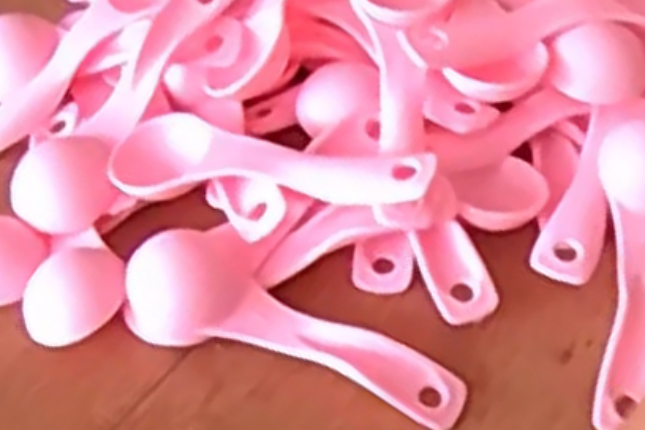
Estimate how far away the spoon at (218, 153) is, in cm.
39.1
